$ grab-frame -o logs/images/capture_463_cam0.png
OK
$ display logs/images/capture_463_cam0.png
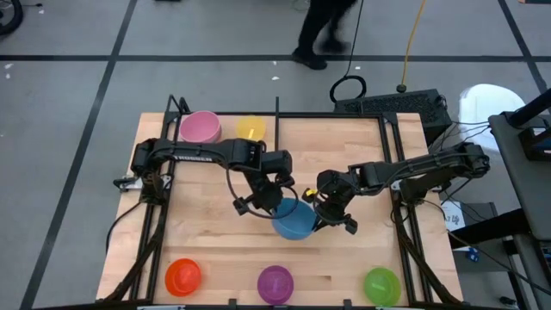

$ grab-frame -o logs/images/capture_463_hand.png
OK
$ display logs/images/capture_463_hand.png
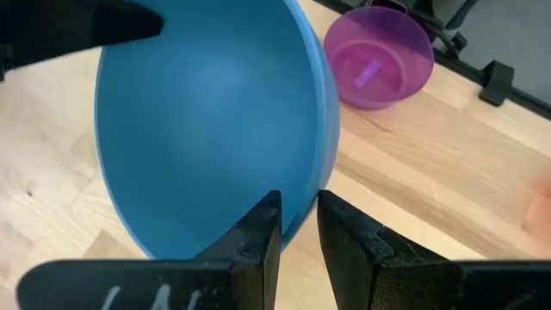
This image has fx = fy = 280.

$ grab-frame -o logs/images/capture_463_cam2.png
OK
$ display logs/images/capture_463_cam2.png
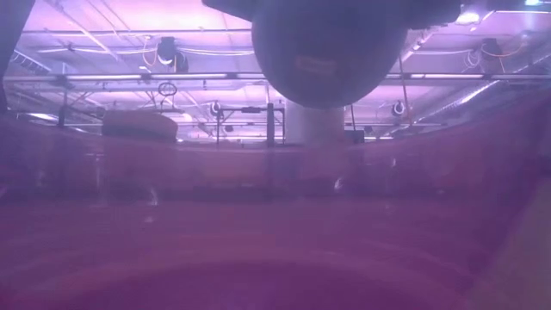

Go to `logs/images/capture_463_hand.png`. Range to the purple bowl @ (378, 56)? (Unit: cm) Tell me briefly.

About 34.2 cm.

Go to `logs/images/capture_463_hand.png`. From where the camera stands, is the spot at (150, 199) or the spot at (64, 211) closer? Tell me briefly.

The spot at (150, 199), I think.

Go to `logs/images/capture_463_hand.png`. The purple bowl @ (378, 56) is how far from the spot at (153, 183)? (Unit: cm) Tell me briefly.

approx 29.9 cm

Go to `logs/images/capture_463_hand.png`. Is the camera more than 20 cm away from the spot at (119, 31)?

No

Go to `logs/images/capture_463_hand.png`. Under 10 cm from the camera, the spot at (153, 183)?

No

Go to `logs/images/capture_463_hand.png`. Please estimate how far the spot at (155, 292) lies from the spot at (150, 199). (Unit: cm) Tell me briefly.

Just about 14.5 cm.

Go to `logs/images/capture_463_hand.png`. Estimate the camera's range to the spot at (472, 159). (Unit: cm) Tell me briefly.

Depth: 31.2 cm.

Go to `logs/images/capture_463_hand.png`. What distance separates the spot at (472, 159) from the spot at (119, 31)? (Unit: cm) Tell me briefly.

Roughly 35.3 cm in a straight line.

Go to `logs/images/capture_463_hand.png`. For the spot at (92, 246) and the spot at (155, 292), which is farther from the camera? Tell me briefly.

The spot at (92, 246) is the farther one.

